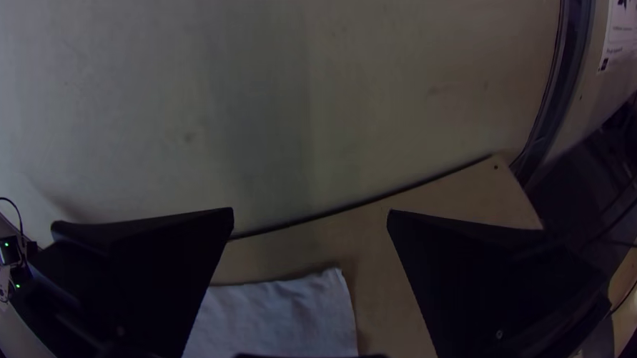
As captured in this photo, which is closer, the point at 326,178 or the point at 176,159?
the point at 176,159

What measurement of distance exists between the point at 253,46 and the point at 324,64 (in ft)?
0.202

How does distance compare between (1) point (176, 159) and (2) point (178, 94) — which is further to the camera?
(1) point (176, 159)

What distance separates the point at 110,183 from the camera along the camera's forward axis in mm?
254

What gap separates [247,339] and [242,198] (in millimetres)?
193

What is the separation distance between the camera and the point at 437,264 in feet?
0.234

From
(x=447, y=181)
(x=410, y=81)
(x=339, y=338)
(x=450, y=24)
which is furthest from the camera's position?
(x=447, y=181)

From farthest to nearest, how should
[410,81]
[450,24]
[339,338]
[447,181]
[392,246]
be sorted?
1. [447,181]
2. [392,246]
3. [339,338]
4. [410,81]
5. [450,24]

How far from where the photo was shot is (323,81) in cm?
20.2

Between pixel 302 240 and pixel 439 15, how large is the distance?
0.310 metres

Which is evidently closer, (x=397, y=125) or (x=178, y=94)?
(x=178, y=94)

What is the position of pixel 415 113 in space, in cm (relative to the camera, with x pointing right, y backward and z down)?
(10.6, -24.5, -6.9)

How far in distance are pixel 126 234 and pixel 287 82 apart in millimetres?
181

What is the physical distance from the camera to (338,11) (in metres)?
0.154

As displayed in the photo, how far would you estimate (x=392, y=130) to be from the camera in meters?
0.259

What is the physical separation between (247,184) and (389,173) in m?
0.183

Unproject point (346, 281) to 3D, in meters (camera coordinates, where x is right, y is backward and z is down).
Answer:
(0.034, -0.283, 0.126)

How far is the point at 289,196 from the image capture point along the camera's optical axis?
32.0cm

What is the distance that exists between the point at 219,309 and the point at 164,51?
32.5 centimetres

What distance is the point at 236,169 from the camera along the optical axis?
0.885 ft

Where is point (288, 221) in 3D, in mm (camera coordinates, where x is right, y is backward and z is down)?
(-45, -364, 64)

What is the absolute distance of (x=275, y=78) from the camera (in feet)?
0.631

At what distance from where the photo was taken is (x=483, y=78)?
0.217 meters
